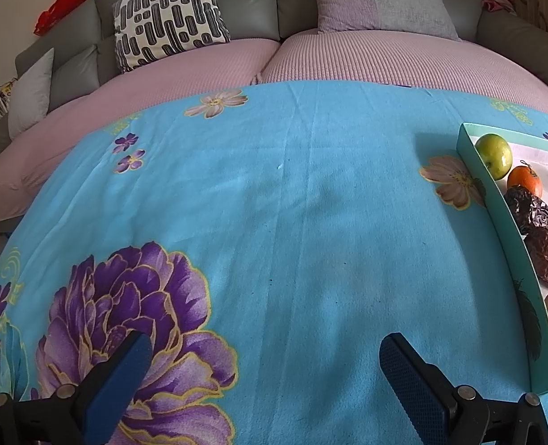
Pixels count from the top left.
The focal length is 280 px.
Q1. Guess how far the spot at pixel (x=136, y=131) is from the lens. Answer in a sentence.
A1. The distance between the lens and the spot at pixel (x=136, y=131) is 34.4 centimeters.

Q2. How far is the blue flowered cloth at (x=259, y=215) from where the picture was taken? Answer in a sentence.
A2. The depth of the blue flowered cloth at (x=259, y=215) is 20.2 centimeters.

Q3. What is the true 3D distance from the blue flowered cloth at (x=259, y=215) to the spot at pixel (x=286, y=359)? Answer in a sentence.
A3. Measured in 3D, the distance from the blue flowered cloth at (x=259, y=215) to the spot at pixel (x=286, y=359) is 10.6 centimeters.

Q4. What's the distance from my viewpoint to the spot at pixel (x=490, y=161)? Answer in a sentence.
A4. In this image, the depth of the spot at pixel (x=490, y=161) is roughly 16.9 centimeters.

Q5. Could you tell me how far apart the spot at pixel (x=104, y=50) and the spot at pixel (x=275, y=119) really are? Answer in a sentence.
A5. The straight-line distance between the spot at pixel (x=104, y=50) and the spot at pixel (x=275, y=119) is 112.1 centimeters.

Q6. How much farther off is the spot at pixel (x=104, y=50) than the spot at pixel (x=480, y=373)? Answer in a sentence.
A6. Compared with the spot at pixel (x=480, y=373), the spot at pixel (x=104, y=50) is farther from the lens by 74.5 centimeters.

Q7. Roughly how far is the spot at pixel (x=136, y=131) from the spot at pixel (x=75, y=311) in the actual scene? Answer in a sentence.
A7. The spot at pixel (x=136, y=131) and the spot at pixel (x=75, y=311) are 27.3 centimeters apart.

